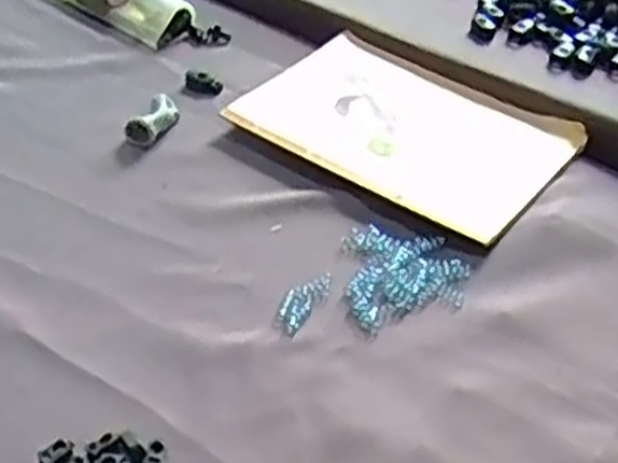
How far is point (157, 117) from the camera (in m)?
0.55
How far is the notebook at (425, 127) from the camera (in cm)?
57.2
